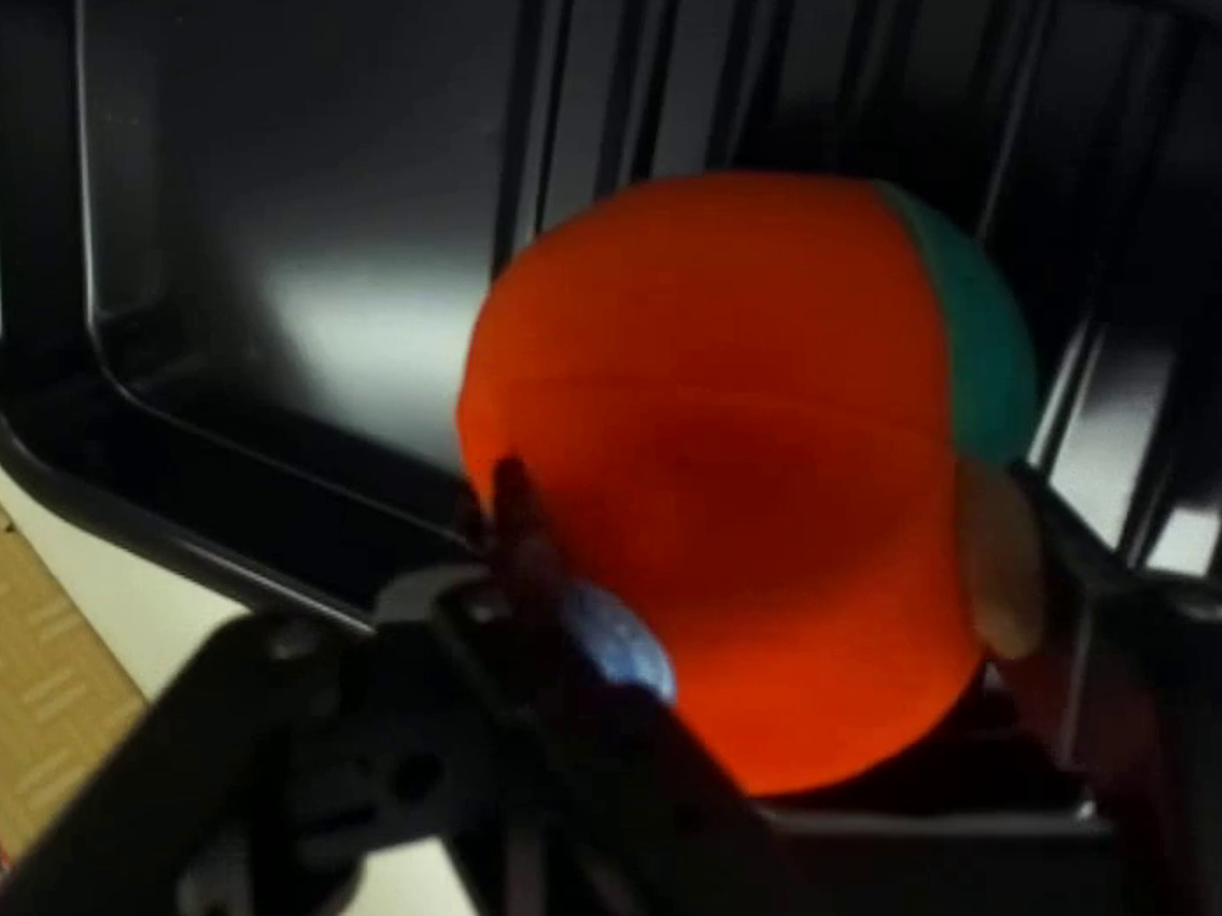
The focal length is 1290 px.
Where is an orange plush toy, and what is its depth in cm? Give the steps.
Pixel: (721, 329)
Edge pixels: (581, 213), (983, 654)
Apparent span = sqrt((983 - 581)^2 + (654 - 213)^2) = 597 px
Physical span ≈ 7.1 cm
Distance = focal length * physical span / apparent span = 1290 * 7.1 / 597 = 15.3 cm
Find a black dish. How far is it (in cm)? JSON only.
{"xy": [331, 67], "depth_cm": 23.3}
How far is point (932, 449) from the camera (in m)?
0.143
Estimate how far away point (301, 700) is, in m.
0.109
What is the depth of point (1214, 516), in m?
0.178
